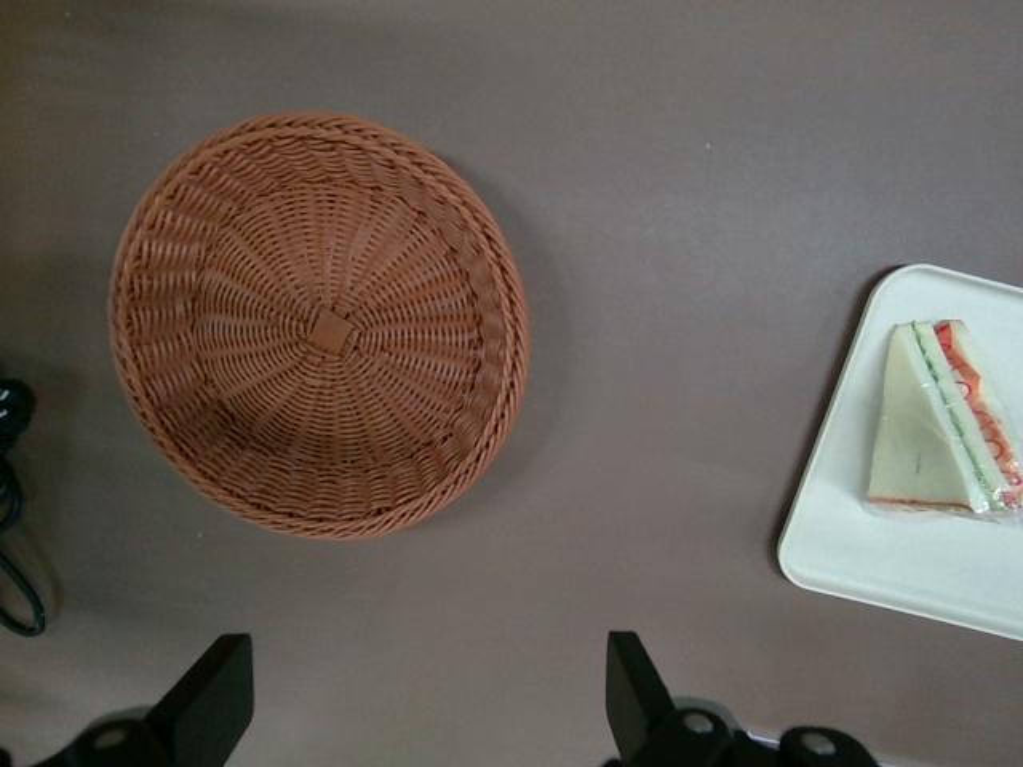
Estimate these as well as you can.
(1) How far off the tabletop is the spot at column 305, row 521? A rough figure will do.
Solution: Its height is 5 cm.
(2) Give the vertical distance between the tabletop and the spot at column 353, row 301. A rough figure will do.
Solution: It's 2 cm up.
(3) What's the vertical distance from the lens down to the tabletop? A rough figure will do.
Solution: The camera is at 47 cm.
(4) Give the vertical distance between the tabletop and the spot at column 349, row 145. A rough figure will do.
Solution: It's 5 cm up.
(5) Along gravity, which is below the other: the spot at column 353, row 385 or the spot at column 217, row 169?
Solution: The spot at column 353, row 385 is lower.
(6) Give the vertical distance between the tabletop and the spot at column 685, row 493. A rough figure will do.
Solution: It's 0 cm up.
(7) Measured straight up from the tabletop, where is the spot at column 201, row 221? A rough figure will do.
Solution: It's 3 cm up.
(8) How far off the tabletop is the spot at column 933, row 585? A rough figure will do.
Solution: Its height is 0 cm.
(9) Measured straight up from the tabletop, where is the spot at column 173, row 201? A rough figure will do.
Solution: It's 5 cm up.
